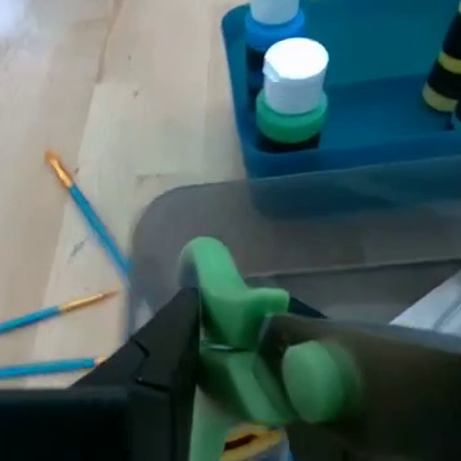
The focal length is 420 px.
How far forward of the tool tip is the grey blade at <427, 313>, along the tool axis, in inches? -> 3.2 inches.
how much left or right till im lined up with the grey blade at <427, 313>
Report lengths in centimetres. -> 10.7 centimetres right.
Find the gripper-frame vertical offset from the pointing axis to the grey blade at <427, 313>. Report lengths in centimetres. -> 5.3 centimetres down.
